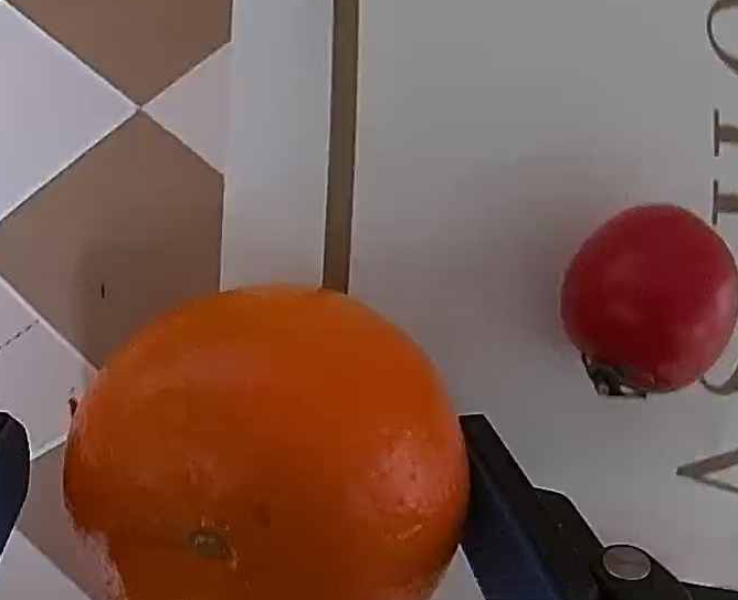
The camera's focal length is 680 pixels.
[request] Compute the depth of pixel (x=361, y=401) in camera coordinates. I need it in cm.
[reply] around 9.2 centimeters
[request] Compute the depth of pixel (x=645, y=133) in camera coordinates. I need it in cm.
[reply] around 12.3 centimeters
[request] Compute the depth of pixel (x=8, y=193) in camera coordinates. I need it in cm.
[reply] around 13.2 centimeters
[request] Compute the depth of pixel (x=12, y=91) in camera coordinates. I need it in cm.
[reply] around 12.9 centimeters
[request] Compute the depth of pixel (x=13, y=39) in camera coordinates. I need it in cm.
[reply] around 12.7 centimeters
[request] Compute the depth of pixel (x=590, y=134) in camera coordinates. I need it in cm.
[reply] around 12.3 centimeters
